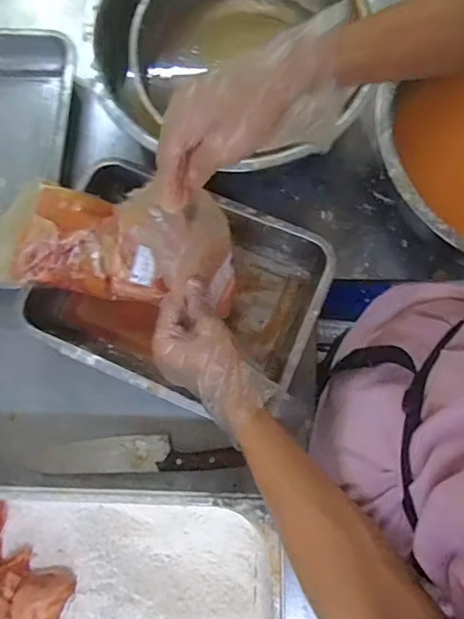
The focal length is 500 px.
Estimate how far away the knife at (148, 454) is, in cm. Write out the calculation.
Opposite edges: (30, 455), (238, 452)
Physical size across the line of sight ≈ 26.3 cm
Size in pixels = √((238 - 30)² + (455 - 452)²) = 208 px
Depth = focal length × physical size / size in pixels = 500 × 26.3 / 208 = 63.2 cm
